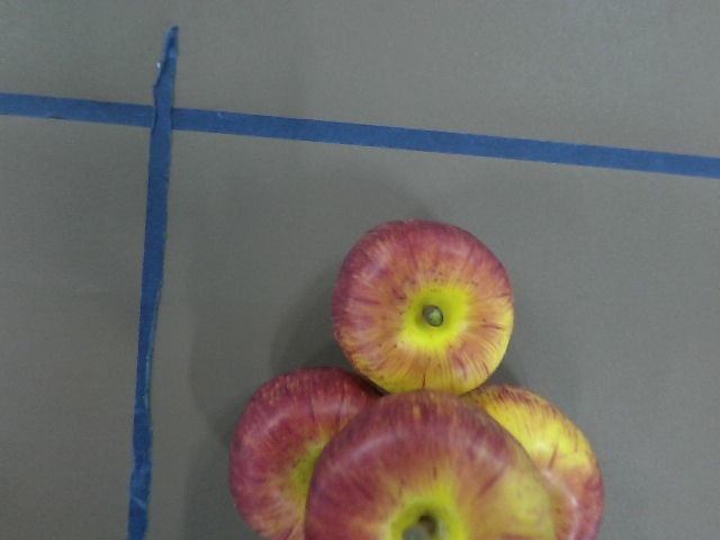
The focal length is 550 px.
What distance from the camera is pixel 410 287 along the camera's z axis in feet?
0.609

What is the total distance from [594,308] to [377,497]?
144 millimetres

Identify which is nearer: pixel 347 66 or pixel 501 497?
pixel 501 497

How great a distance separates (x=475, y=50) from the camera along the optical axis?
23.9 cm

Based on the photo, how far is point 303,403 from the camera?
191 millimetres

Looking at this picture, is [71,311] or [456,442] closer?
[456,442]

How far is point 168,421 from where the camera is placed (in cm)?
23.5

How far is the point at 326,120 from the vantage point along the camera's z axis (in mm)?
235

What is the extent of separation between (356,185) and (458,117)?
53 millimetres

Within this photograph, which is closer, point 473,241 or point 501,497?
point 501,497

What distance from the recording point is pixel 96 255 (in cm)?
23.1

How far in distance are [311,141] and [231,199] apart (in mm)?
42

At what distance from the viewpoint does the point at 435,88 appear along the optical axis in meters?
0.238

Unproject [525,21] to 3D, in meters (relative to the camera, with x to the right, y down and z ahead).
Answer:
(0.052, -0.109, 0.241)

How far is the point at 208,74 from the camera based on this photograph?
0.232 meters

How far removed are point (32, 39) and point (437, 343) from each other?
0.690ft

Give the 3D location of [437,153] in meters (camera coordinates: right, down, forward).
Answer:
(0.012, -0.051, 0.239)

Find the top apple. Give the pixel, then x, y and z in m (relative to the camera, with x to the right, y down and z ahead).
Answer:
(428, 473), at (0.005, 0.054, 0.145)
